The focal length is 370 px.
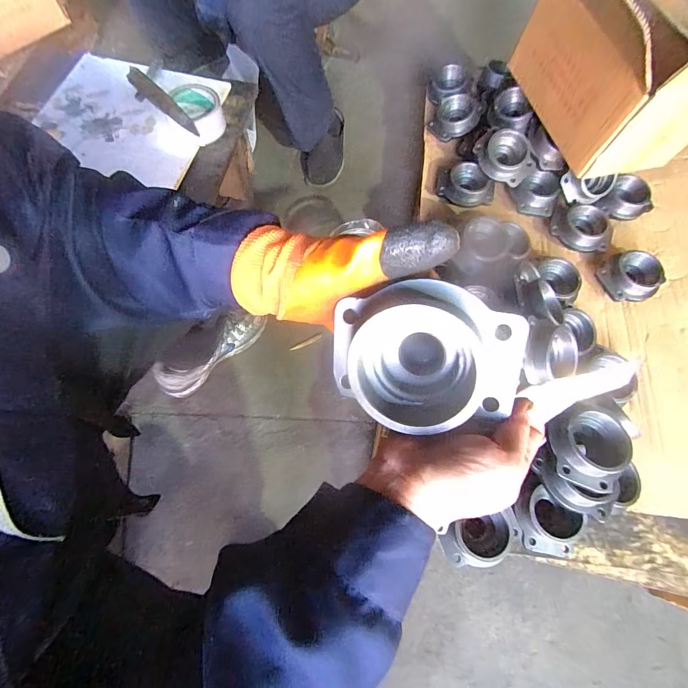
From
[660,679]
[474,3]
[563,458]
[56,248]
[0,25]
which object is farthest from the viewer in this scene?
[474,3]

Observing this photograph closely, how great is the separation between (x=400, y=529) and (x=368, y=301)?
140 millimetres

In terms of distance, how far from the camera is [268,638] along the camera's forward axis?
0.609 feet

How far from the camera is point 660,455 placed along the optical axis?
0.645 meters

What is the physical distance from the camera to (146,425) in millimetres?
763

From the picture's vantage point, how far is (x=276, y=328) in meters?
0.843

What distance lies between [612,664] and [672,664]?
106 mm

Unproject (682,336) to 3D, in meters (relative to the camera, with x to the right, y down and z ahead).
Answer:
(0.670, -0.015, 0.726)

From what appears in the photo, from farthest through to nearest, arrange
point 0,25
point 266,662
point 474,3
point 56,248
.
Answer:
point 474,3 > point 0,25 > point 56,248 > point 266,662

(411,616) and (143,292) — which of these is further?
(411,616)

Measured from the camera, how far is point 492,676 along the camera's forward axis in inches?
25.47

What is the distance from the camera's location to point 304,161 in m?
0.973

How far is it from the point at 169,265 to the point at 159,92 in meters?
0.456

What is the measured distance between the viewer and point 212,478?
72.8cm

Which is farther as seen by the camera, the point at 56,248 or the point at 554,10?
the point at 554,10

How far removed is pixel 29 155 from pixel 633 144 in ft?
2.780

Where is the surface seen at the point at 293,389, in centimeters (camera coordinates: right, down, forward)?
(-11.0, 9.8, 79.4)

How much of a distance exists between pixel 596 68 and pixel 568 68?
7.0 centimetres

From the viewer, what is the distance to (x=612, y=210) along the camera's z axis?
0.806 m

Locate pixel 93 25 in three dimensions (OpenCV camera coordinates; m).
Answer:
(-0.796, -1.011, 1.167)

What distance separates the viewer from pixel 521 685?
64.2 centimetres

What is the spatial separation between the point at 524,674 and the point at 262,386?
71.2cm
